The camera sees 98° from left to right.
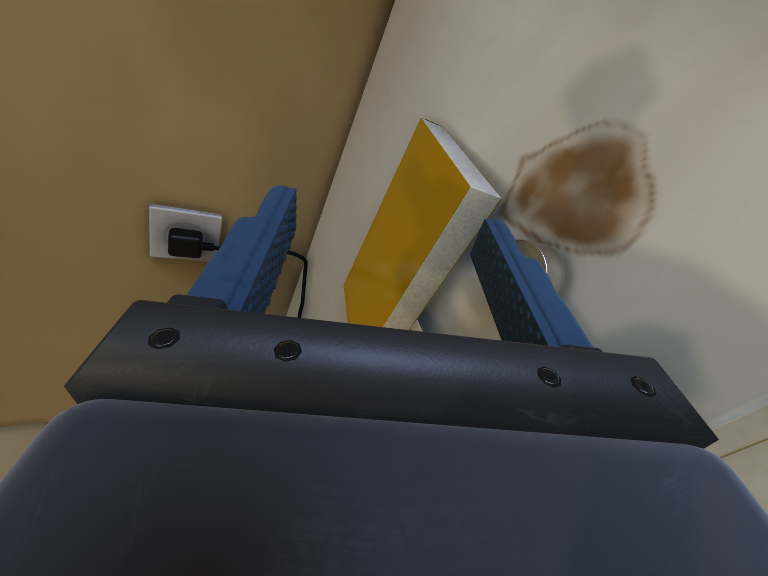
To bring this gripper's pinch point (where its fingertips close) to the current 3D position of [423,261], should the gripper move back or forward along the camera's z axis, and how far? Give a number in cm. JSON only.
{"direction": "forward", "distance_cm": 5.6}

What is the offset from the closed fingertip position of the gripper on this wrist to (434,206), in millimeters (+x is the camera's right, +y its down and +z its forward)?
(29, -21, 56)

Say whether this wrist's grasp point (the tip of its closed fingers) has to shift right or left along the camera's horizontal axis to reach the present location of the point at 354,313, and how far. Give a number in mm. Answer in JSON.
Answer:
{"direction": "left", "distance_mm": 29}

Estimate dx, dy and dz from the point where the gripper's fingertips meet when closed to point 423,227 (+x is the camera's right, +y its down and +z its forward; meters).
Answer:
(0.023, -0.010, 0.064)

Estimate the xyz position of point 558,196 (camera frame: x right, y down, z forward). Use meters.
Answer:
(0.092, -0.048, 0.177)

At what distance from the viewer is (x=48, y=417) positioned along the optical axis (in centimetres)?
64.7

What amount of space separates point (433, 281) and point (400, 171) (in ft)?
0.340

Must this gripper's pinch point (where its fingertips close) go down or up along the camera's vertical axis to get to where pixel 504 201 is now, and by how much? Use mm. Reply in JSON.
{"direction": "up", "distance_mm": 25}

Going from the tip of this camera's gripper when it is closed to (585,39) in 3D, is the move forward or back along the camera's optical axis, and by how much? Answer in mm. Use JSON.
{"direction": "forward", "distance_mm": 20}

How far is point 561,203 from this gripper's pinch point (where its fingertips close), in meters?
0.095

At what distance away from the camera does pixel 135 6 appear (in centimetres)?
29.7

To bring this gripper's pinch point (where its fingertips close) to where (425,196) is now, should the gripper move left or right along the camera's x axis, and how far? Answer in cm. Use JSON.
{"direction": "right", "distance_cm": 2.5}

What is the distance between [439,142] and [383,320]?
126mm

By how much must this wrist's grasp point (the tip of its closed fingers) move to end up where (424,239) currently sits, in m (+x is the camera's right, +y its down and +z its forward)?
(0.023, -0.001, 0.060)

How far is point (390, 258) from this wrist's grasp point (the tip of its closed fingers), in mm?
104

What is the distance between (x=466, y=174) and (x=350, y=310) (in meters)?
0.174

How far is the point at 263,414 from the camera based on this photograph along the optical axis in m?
0.051

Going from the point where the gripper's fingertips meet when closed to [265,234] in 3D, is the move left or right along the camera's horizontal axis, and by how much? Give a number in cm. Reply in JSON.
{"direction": "left", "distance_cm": 4.1}

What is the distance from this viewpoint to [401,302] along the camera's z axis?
9.01 inches

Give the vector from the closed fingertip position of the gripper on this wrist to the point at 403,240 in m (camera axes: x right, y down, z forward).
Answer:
(0.011, -0.005, 0.088)
